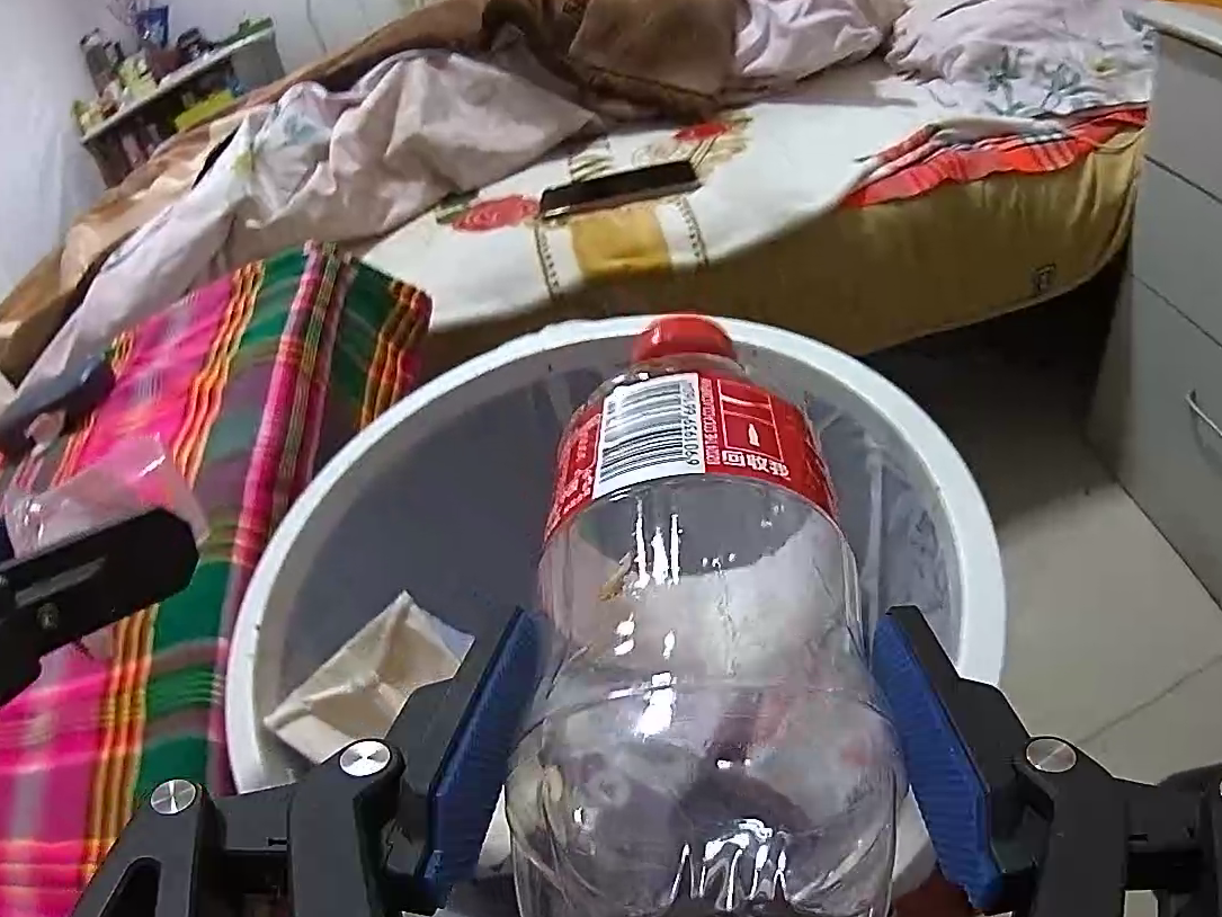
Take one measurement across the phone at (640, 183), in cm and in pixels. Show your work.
Real span ≈ 15.7 cm
Endpoints: (539, 205), (695, 172)
Span in the image = √((695 - 539)² + (205 - 172)²) = 159 px
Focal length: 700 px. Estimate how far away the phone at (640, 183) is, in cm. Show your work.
Distance from the camera = focal length × real span / span in the image = 700 × 15.7 / 159 = 69.1 cm
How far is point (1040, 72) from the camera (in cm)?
63.6
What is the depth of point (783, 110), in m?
0.76
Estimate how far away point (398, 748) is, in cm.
7.6
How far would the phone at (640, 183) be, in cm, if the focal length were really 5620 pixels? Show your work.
Distance from the camera = focal length × real span / span in the image = 5620 × 15.7 / 159 = 554.9 cm
